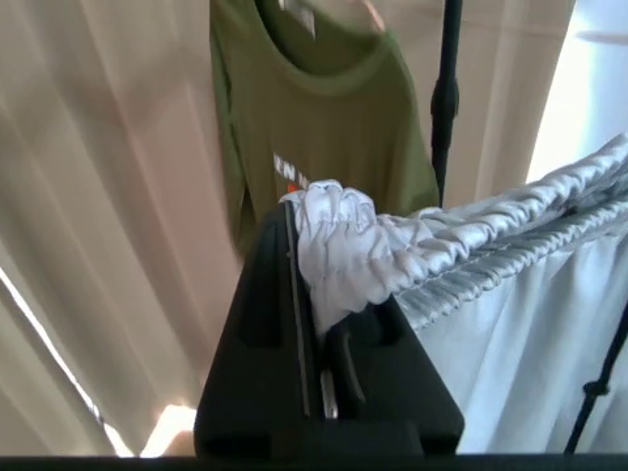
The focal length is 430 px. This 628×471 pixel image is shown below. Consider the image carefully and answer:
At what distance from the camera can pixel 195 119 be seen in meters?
0.69

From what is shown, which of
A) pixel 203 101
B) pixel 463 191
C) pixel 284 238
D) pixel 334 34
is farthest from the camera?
pixel 463 191

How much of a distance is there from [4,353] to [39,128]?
41.3cm

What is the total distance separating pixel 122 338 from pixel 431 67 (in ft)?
2.80

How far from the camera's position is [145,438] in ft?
3.29

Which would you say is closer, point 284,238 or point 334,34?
point 284,238

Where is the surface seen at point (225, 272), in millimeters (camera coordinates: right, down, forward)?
(-188, 78, 879)

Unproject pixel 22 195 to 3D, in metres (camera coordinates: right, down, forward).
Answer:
(-0.437, -0.060, 0.593)

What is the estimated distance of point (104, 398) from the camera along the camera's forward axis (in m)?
0.85

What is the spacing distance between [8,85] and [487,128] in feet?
3.39

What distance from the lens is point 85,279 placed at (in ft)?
2.38

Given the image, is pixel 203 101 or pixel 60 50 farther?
pixel 203 101

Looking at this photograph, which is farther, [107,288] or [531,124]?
[531,124]

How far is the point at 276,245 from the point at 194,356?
36.21 inches

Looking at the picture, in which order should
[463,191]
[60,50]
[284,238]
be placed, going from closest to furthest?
[284,238], [60,50], [463,191]

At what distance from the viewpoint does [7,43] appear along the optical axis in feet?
1.61

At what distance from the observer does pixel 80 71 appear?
55.3 centimetres

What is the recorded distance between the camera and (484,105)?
1071mm

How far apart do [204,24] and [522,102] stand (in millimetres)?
873

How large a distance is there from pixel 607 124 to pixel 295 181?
1044 mm

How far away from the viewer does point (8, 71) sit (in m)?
0.51

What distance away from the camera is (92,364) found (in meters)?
0.80

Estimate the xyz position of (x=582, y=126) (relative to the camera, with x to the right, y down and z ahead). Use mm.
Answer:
(701, -287, 1191)
